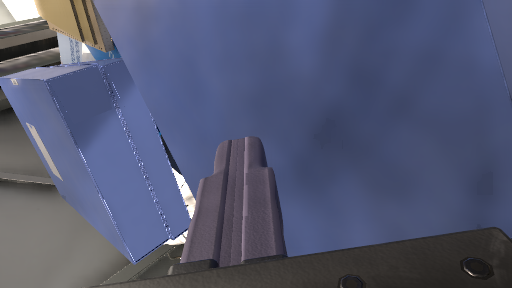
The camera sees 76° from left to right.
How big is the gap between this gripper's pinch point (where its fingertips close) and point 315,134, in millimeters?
36

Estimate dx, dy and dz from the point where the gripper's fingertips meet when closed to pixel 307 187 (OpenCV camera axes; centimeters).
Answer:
(3.3, 1.7, 2.3)

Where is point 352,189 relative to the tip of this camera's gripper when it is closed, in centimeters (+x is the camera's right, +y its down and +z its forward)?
(5.1, 1.5, 0.1)

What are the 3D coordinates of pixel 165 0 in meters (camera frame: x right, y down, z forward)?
(-0.052, -0.083, 0.190)

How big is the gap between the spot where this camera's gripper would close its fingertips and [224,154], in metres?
0.019

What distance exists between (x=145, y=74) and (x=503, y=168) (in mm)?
226

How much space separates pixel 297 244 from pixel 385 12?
0.479ft

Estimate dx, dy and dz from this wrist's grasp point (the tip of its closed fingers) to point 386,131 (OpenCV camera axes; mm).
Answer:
(57, -11, -25)

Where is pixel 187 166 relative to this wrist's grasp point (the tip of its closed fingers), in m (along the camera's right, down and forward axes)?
(-0.050, 0.012, 0.117)

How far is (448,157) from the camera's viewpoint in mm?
115

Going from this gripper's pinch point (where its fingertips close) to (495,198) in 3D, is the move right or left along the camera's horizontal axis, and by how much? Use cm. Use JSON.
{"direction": "right", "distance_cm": 8.6}

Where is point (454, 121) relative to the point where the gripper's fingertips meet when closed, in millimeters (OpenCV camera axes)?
(71, -14, -44)

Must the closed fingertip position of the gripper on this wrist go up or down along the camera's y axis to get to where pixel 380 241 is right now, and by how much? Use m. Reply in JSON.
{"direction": "down", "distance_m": 0.040}

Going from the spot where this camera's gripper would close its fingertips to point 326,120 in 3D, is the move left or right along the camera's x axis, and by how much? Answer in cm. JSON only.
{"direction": "right", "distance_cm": 3.7}

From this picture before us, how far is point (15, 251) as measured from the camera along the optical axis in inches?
25.46

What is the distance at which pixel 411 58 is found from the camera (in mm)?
109

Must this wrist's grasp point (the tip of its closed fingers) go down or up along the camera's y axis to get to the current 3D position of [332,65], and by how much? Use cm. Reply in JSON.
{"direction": "up", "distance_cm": 3.7}

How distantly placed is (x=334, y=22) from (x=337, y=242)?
0.114m

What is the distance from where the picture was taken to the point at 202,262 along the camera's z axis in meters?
0.080

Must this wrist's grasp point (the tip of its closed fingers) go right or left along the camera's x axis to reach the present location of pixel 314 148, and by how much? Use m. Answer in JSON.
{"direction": "right", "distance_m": 0.034}
